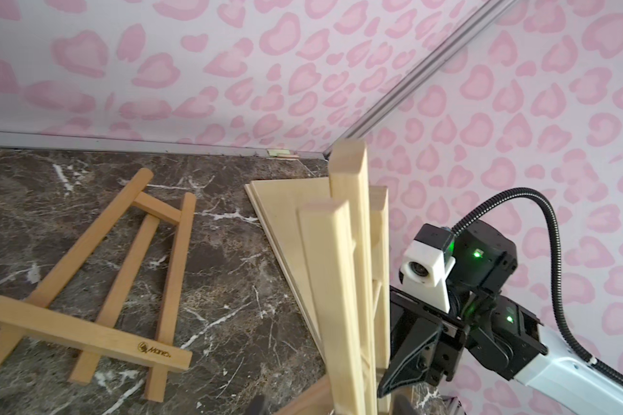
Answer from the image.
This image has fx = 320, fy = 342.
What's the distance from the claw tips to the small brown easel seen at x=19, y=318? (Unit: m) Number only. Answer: 0.356
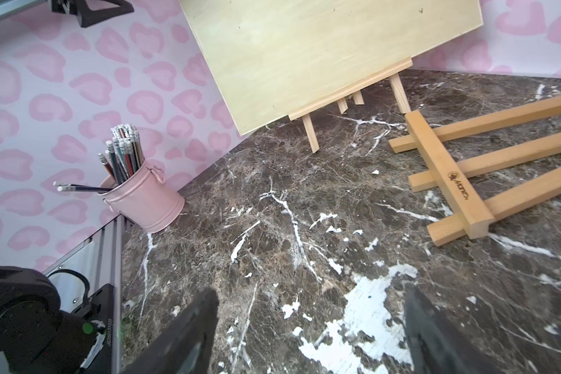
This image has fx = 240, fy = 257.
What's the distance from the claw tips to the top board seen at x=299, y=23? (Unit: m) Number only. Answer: 0.399
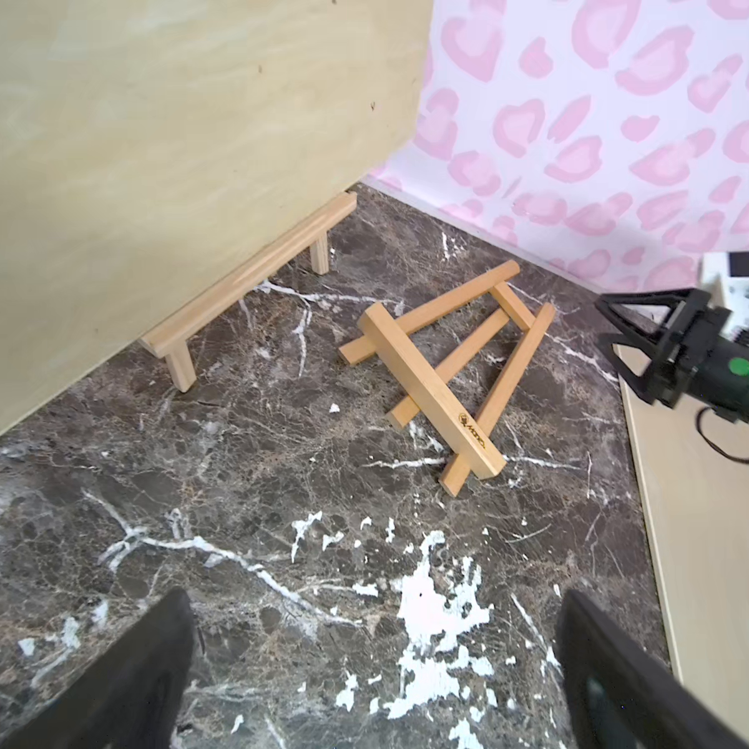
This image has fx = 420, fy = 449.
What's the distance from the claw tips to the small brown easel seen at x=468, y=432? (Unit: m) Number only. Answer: 0.311
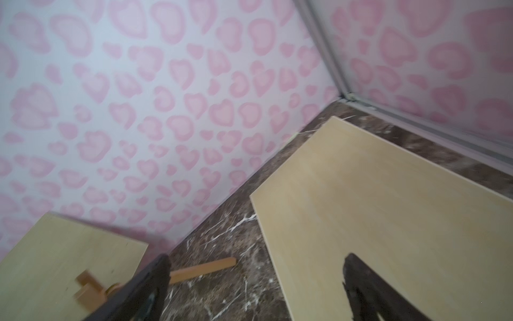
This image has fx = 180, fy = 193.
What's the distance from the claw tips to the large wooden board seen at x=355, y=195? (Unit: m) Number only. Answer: 0.272
